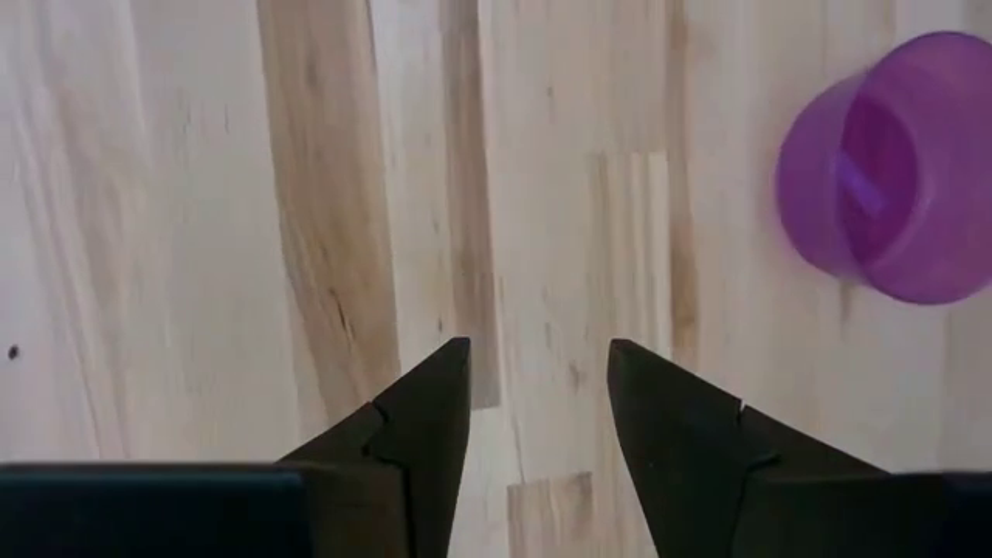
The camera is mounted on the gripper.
| jaw alignment to the purple bowl at pixel <884, 179> | right: 19.8cm, up: 1.7cm |
| the purple bowl at pixel <884, 179> depth along approach from the fingertips | 17.7cm |
